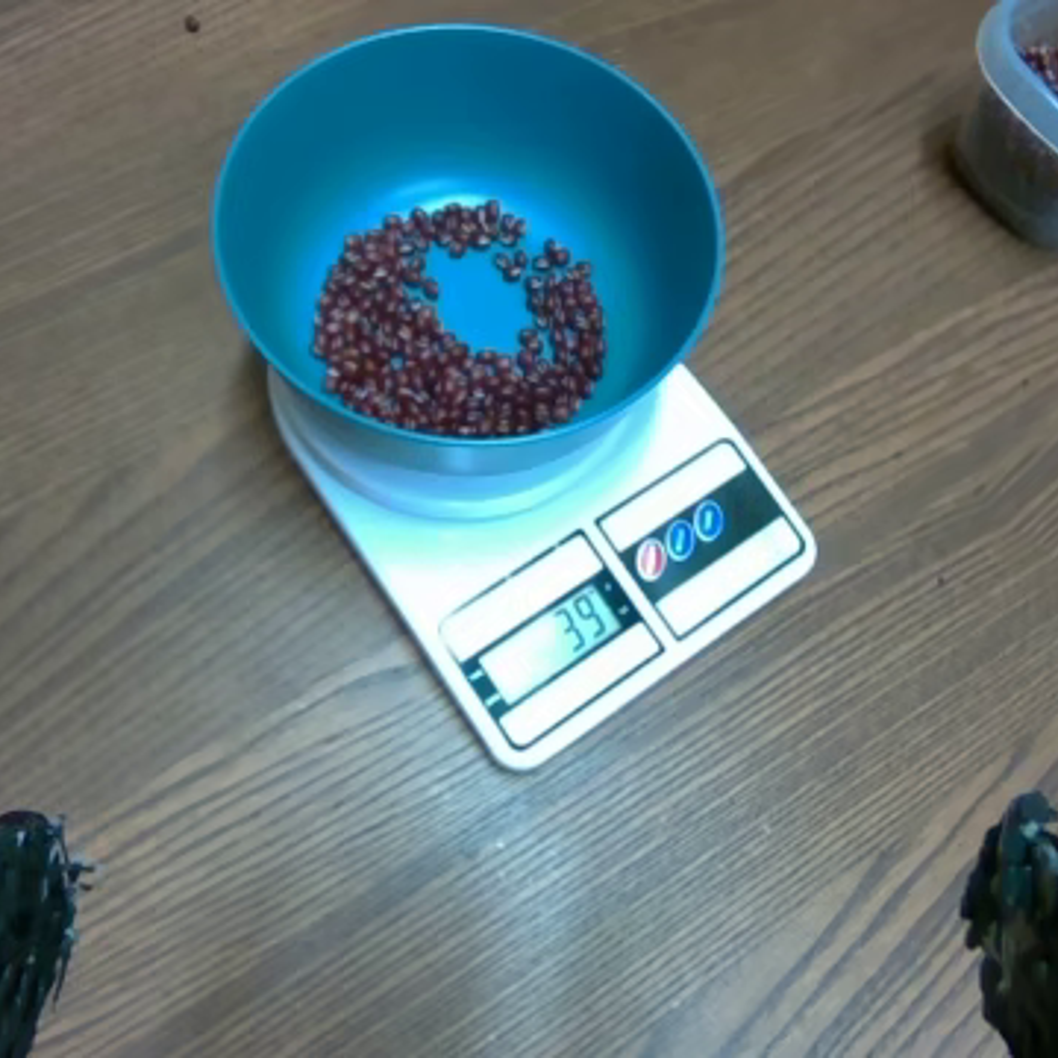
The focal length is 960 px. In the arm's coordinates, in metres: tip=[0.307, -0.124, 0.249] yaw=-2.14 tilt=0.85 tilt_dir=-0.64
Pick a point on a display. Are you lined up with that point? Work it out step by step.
Display: pixel (574, 627)
Spot straight below the gripper: (465, 911)
Gap right in the picture ≈ 0.035 m
Gap up in the picture ≈ 0.097 m
Picture right, in the arm's axes = (cos(yaw), sin(yaw)) = (cos(-2.14), sin(-2.14)) = (-0.539, -0.842)
Picture up, in the arm's axes = (-sin(yaw), cos(yaw)) = (0.842, -0.539)
Move = gap right × picture right + gap up × picture up = 0.035 × (-0.539, -0.842) + 0.097 × (0.842, -0.539) = (0.063, -0.082) m
Target = tip + move = (0.307, -0.124) + (0.063, -0.082) = (0.370, -0.206) m
Length of the move = √(0.063² + (-0.082)²) = 0.103 m
Lined up (within 0.02 m)? 0.103 ≥ 0.02, so no
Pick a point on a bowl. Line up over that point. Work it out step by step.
Bowl: pixel (445, 116)
Spot straight below the gripper: (465, 911)
Gap right in the picture ≈ -0.021 m
Gap up in the picture ≈ 0.278 m
Picture right, in the arm's axes = (cos(yaw), sin(yaw)) = (cos(-2.14), sin(-2.14)) = (-0.539, -0.842)
Picture up, in the arm's axes = (-sin(yaw), cos(yaw)) = (0.842, -0.539)
Move = gap right × picture right + gap up × picture up = -0.021 × (-0.539, -0.842) + 0.278 × (0.842, -0.539) = (0.245, -0.132) m
Target = tip + move = (0.307, -0.124) + (0.245, -0.132) = (0.552, -0.256) m
Length of the move = √(0.245² + (-0.132)²) = 0.278 m
Lined up to begin with (within 0.02 m)? 0.278 ≥ 0.02, so no
